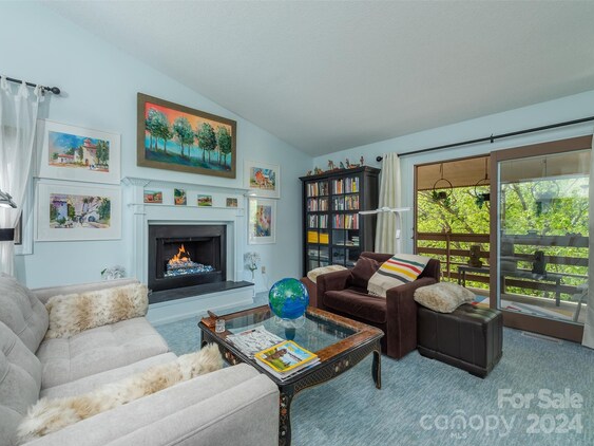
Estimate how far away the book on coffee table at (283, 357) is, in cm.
142.5
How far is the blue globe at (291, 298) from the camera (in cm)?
189.6
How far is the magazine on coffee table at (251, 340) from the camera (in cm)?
168.7
